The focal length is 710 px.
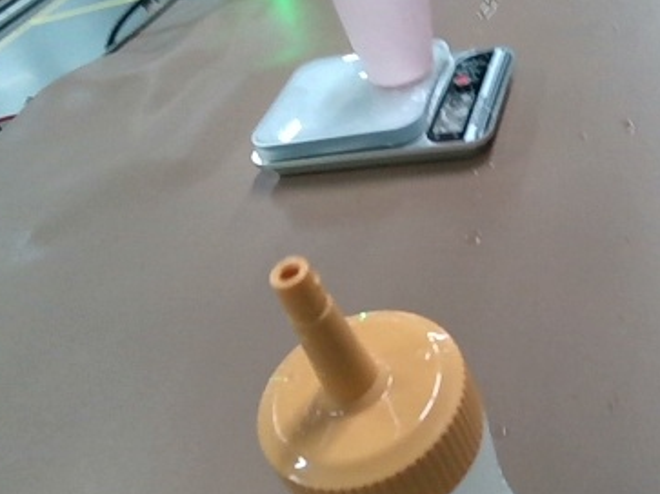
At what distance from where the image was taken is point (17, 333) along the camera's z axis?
0.55 m

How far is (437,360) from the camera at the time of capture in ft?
0.53

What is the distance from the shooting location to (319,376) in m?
0.16

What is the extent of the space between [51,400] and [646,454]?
0.37m

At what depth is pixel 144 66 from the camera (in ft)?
3.08

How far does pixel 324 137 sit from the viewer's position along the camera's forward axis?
1.788 ft

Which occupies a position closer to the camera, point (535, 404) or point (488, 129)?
point (535, 404)

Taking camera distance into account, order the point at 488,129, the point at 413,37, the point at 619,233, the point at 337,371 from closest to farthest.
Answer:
the point at 337,371 < the point at 619,233 < the point at 488,129 < the point at 413,37

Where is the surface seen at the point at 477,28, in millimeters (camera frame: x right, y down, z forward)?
(147, -218, 696)

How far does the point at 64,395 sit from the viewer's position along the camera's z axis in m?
0.47

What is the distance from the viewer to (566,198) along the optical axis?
444mm

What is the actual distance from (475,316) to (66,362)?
0.937 feet

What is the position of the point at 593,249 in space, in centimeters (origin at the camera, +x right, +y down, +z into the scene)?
(15.5, 0.1, 40.0)

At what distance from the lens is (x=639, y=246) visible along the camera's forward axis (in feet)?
1.28

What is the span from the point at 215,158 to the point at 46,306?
19.4cm

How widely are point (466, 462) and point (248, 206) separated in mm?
439

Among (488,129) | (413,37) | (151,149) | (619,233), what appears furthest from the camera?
(151,149)

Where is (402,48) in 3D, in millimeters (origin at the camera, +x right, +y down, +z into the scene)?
(56, -151, 538)

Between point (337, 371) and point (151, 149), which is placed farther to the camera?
point (151, 149)

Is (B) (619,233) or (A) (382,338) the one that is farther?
(B) (619,233)

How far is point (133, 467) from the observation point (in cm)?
40.1

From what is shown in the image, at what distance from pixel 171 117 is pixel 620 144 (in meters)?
0.48

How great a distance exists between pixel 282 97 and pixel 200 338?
0.821 feet
